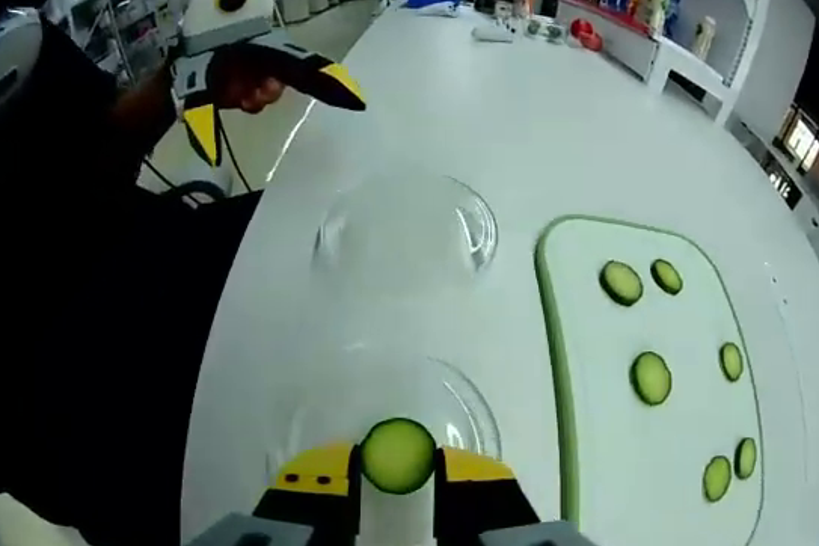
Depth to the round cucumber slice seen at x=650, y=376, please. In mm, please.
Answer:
Maybe 139 millimetres.
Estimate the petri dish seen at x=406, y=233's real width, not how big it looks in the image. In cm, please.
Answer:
12.0 centimetres
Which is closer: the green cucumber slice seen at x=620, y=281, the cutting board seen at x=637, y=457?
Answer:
The nearer one is the cutting board.
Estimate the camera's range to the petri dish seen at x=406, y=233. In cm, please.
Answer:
The camera is 20.6 centimetres from the petri dish seen at x=406, y=233.
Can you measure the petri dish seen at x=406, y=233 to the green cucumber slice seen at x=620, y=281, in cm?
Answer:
Close to 14.6 centimetres.
